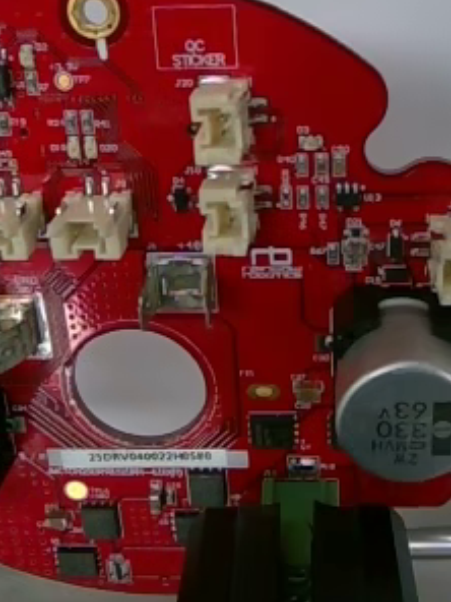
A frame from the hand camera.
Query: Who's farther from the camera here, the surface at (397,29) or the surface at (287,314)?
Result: the surface at (397,29)
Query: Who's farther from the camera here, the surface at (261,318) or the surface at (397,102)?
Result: the surface at (397,102)
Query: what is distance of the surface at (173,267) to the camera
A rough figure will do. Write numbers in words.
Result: one hundred five millimetres
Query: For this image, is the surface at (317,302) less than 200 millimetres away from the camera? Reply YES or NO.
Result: YES
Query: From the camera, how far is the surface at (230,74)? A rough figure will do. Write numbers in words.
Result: ninety-two millimetres
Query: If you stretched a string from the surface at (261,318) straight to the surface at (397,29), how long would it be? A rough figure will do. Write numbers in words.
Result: sixty-two millimetres
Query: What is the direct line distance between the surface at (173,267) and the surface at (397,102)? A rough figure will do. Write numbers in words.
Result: sixty millimetres
